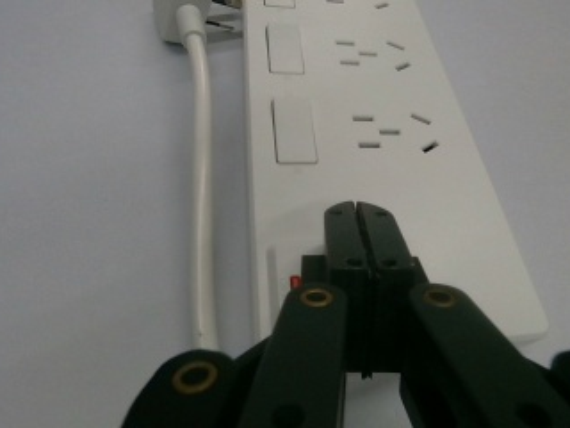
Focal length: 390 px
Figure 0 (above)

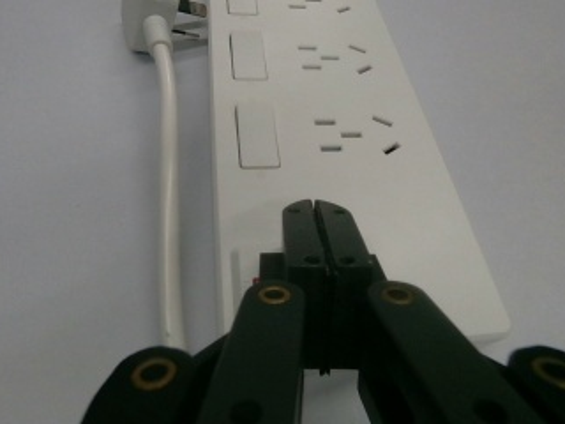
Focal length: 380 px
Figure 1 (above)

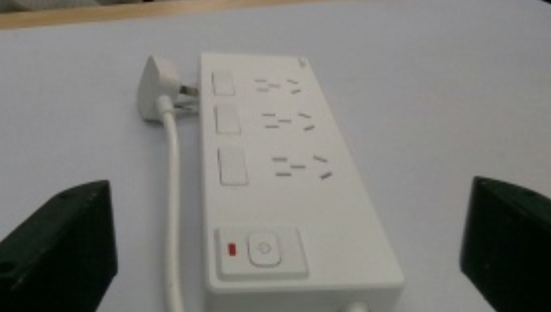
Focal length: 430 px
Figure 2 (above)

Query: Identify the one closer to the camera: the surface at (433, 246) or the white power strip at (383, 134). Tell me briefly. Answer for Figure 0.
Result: The surface at (433, 246) is closer.
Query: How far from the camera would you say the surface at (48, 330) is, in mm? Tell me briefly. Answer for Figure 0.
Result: Maybe 119 mm.
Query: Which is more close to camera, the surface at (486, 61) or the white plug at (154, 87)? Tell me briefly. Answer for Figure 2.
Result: Looks like the white plug at (154, 87).
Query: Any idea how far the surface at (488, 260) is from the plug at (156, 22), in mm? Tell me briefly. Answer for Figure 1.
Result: The distance is about 170 mm.
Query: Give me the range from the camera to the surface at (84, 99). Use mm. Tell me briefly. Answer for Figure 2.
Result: 304 mm.
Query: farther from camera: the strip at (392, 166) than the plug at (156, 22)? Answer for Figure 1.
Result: No
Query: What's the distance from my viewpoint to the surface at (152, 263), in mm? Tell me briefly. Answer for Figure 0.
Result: 133 mm from the camera.
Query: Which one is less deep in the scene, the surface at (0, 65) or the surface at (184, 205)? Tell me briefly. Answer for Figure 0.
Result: The nearer one is the surface at (184, 205).
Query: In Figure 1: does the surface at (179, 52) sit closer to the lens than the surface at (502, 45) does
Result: Yes
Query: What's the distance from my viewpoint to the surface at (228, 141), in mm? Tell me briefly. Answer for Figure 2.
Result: About 245 mm from the camera.
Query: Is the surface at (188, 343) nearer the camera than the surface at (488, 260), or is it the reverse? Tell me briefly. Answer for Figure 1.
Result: The surface at (188, 343) sits closer.
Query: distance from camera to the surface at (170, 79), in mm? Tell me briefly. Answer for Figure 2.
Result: The camera is 276 mm from the surface at (170, 79).
